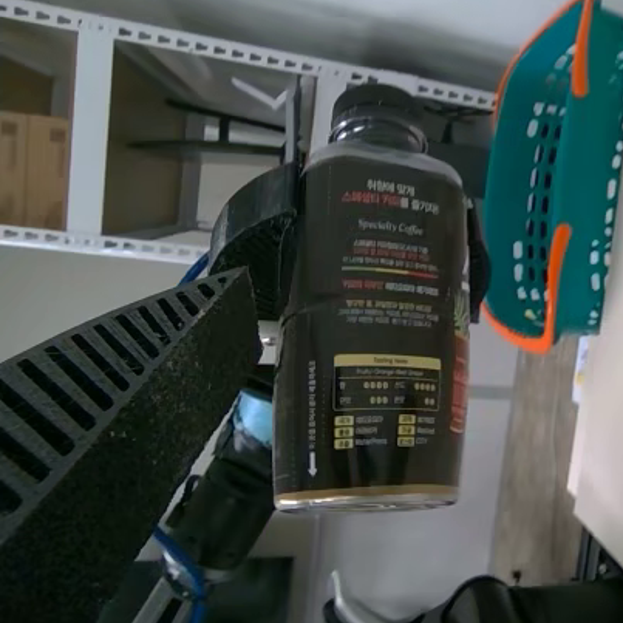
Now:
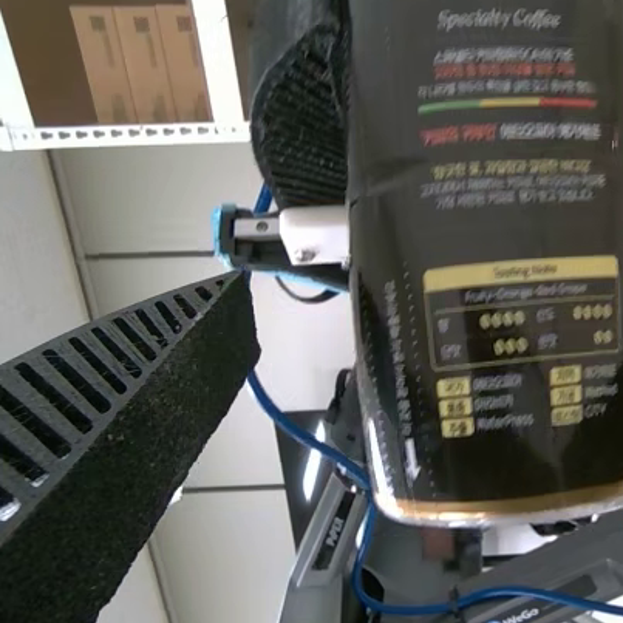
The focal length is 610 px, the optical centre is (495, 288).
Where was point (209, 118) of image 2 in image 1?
[62, 227]
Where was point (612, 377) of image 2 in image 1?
[432, 424]
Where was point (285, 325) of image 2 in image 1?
hidden
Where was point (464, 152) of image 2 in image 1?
[364, 294]
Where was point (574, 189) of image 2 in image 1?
[421, 320]
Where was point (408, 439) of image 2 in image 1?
[312, 452]
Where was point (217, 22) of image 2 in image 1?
[95, 141]
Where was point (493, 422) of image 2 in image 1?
[364, 441]
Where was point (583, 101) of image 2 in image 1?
[431, 275]
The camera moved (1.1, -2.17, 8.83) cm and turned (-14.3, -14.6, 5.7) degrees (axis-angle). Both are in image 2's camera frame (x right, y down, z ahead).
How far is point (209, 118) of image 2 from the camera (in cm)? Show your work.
Match in image 1: (62, 227)
Lens distortion: too large to triangulate
Depth ≈ 106.2 cm
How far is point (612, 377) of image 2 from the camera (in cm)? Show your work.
Match in image 1: (432, 424)
Lens distortion: small
Corrected for the turn = (432, 424) rotated by (14.3, 14.6, -5.7) degrees = (595, 267)
Parallax in y = 267 - 377 = -110 px
Pixels from centre = 267 - 288 = -21 px
Depth = (focal length × move down - pixels from centre × move ahead) / parallax = (610 × (-2.17) - (-21) × 8.83) / (-110) = (-1323.7 - (-185.43)) / (-110) = -1138.27 / (-110) = 10.3 cm
